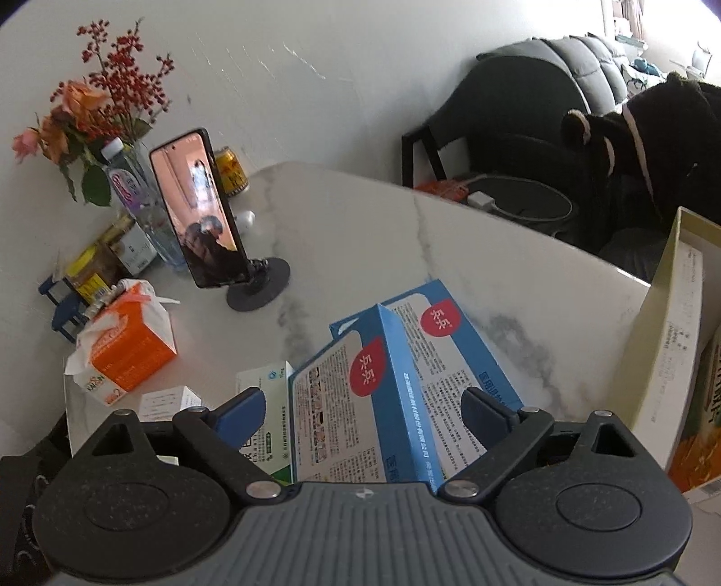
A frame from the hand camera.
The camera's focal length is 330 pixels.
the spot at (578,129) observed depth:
52 cm
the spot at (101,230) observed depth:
41 cm
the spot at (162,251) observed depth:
44 cm
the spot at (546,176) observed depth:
84 cm
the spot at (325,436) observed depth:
20 cm
